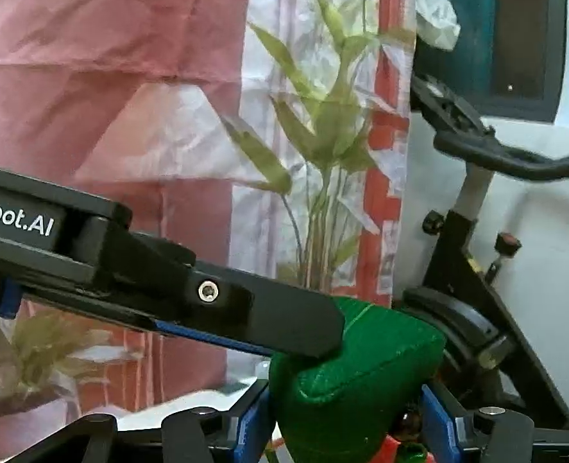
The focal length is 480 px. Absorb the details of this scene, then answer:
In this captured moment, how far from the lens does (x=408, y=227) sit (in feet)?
3.992

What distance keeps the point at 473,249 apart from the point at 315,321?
1.066 metres

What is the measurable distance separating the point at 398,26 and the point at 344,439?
33.00 inches

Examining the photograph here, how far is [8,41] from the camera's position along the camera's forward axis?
1.377ft

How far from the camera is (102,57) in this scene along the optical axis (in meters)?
0.500

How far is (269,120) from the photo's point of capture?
2.235 feet

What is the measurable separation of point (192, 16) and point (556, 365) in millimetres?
1108

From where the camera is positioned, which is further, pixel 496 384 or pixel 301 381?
pixel 496 384

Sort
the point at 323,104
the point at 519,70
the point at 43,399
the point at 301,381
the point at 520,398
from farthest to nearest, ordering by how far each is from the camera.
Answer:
the point at 519,70, the point at 520,398, the point at 323,104, the point at 43,399, the point at 301,381

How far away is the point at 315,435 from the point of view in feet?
0.435

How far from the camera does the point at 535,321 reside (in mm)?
1075

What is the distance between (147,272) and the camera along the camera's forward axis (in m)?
0.125

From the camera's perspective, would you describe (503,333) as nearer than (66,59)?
No

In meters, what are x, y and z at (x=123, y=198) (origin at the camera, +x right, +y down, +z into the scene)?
(-0.195, -0.041, 0.556)

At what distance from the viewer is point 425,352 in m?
0.138

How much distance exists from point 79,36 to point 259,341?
47.7cm

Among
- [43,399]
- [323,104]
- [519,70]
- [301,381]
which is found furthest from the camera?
[519,70]

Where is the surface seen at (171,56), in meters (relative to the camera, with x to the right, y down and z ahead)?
(-0.144, -0.217, 0.558)

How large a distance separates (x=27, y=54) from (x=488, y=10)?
138.4 cm

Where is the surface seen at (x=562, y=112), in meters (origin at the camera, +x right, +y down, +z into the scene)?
(0.744, -0.345, 1.122)

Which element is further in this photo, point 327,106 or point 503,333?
point 503,333

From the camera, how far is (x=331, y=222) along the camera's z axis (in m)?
0.805

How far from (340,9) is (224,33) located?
9.15 inches
